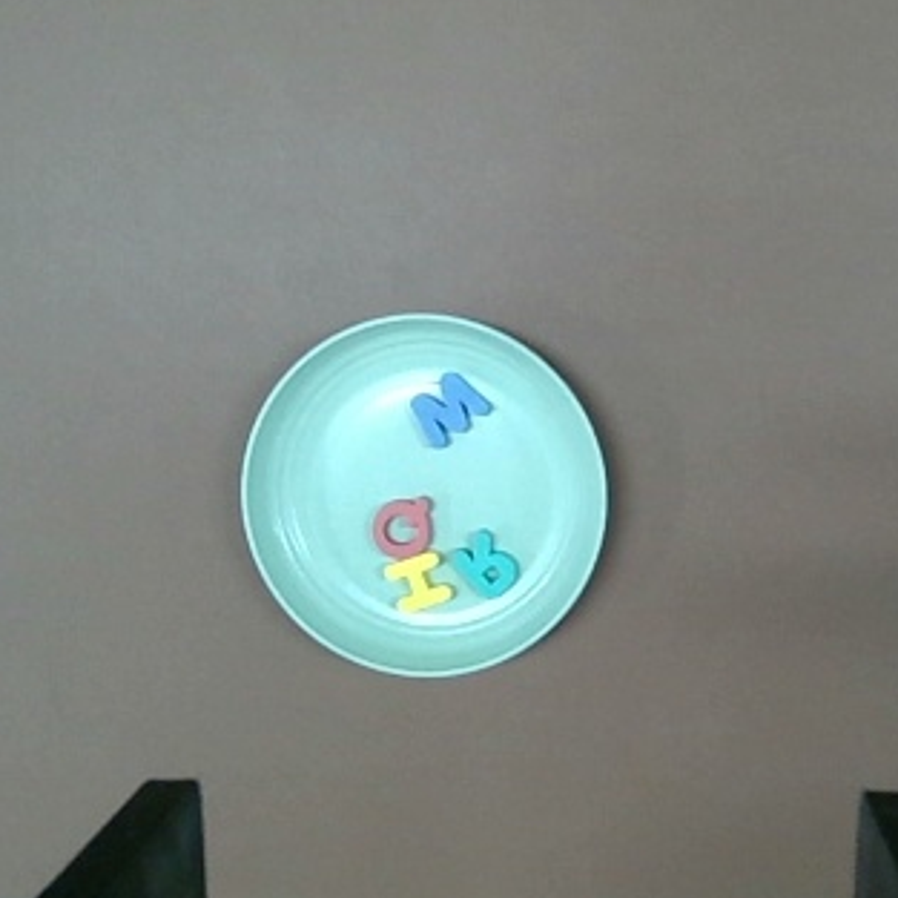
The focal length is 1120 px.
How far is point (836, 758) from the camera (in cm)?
63.9
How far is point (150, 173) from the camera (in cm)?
61.3
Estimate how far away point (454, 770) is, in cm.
64.4
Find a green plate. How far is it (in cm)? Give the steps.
Position in the image: (405, 411)
Endpoints: (242, 496), (606, 496)
Size in the image = 606 - 242 = 364 px
Real size ≈ 19.8 cm
Distance = focal length * real size / size in the image = 1120 * 19.8 / 364 = 60.9 cm
